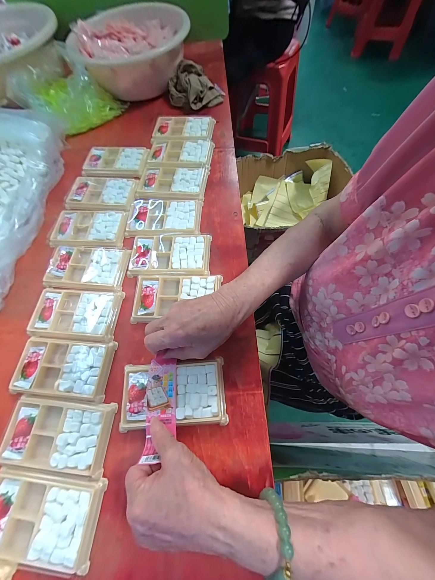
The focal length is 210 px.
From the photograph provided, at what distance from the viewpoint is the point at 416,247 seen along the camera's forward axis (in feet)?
0.665

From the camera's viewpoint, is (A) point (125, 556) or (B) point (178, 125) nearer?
(A) point (125, 556)

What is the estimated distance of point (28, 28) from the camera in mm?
557

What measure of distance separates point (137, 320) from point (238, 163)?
0.946 metres

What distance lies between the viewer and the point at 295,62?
3.312 feet

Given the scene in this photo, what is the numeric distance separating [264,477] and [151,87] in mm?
771

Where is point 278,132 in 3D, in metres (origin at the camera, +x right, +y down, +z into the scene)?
(0.362, -0.932, 1.265)

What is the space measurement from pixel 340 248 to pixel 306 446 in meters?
0.528

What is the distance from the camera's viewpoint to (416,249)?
204mm

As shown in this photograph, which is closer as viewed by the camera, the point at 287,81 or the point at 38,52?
the point at 38,52

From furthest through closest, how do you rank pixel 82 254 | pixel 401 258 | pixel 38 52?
1. pixel 38 52
2. pixel 82 254
3. pixel 401 258

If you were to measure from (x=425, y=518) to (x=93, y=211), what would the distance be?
610mm

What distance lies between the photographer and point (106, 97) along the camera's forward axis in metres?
0.498

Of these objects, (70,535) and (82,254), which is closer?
(70,535)

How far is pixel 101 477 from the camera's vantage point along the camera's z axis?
258mm

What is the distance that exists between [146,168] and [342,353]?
488 millimetres

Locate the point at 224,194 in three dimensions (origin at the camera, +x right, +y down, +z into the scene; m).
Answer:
(0.014, -0.187, 0.415)

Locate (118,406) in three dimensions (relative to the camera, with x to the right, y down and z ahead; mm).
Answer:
(-133, 157, 289)

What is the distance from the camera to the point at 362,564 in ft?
0.543

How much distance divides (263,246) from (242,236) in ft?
1.964

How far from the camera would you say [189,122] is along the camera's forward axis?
48.4 centimetres

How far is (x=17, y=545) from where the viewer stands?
0.235 m

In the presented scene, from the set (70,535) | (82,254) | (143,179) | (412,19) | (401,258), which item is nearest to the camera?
(401,258)
